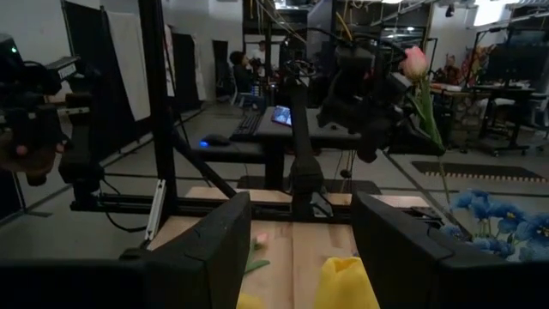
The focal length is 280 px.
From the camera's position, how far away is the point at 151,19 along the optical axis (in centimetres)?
60.1

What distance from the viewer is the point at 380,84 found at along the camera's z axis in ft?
1.40

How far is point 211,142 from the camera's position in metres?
1.13

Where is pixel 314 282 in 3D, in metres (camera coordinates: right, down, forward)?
(0.074, 0.251, 0.547)

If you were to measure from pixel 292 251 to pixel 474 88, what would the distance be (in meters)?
4.38

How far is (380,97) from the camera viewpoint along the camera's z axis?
16.95 inches

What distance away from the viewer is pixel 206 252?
0.202 feet

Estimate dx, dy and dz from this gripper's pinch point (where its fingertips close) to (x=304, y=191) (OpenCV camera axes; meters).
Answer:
(0.065, 0.079, 0.642)

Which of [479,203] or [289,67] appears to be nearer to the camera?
[479,203]

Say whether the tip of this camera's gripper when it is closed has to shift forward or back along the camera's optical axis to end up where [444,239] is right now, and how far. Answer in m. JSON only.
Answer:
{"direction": "back", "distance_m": 0.042}

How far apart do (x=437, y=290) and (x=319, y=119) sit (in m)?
0.47

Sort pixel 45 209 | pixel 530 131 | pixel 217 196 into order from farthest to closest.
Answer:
pixel 530 131 > pixel 45 209 > pixel 217 196

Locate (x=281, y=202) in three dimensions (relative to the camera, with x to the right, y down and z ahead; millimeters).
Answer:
(14, 136, 817)

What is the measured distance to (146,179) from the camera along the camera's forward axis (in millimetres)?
2835

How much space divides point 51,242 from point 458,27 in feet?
20.00

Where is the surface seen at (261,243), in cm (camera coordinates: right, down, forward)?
(-3.5, 19.7, 62.7)

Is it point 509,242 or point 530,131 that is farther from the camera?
point 530,131

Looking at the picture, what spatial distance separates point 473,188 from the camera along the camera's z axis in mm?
2753

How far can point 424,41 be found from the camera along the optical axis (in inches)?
192.59

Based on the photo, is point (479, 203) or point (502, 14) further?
point (502, 14)

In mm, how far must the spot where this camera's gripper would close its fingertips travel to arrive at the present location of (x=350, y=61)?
371

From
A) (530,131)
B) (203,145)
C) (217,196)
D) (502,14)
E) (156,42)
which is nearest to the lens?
(156,42)

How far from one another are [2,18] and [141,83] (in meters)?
1.55

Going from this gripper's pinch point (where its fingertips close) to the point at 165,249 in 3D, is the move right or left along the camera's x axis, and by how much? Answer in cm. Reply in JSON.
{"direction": "left", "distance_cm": 3.6}

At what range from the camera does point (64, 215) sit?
2199 millimetres

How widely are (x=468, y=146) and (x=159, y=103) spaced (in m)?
4.43

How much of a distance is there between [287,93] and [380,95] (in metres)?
0.36
